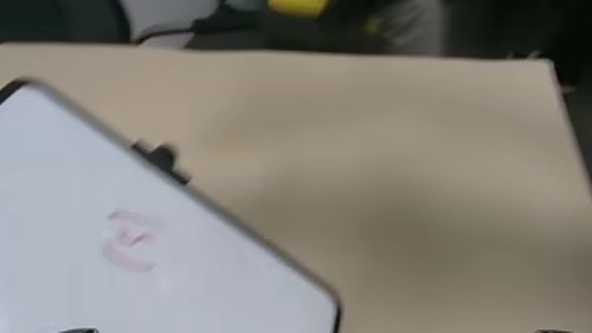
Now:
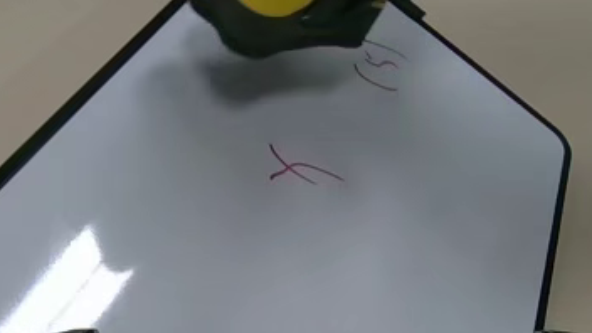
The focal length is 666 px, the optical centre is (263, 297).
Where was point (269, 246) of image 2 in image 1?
out of view
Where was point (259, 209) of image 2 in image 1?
out of view
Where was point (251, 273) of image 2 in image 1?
out of view
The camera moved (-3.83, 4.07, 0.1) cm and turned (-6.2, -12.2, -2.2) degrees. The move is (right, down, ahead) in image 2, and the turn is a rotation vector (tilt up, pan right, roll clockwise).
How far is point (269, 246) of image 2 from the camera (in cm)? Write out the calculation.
Same point in image 1: out of view, so can't triangulate
Estimated depth ≈ 24.4 cm
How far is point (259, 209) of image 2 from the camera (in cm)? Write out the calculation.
Same point in image 1: out of view, so can't triangulate
Estimated depth ≈ 24.9 cm
